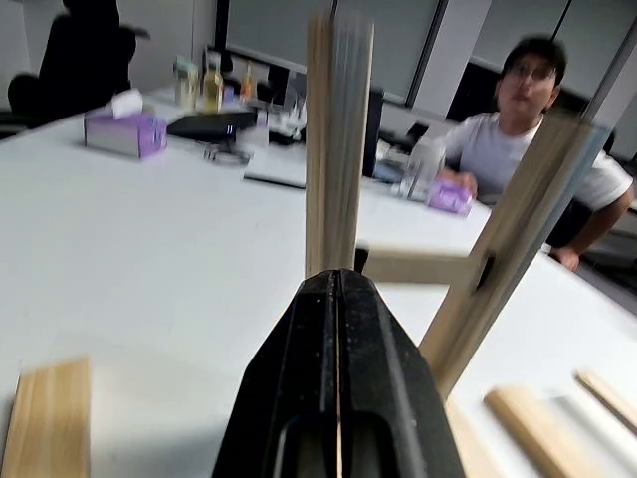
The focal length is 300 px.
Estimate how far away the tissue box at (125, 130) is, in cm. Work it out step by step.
Real span ≈ 6.4 cm
Edge pixels: (125, 117), (125, 154)
Apparent span = 154 - 117 = 37 px
Distance from the camera = focal length × real span / apparent span = 300 × 6.4 / 37 = 51.9 cm
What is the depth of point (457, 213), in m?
0.806
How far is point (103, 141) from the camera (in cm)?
53.3
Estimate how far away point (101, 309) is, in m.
0.253
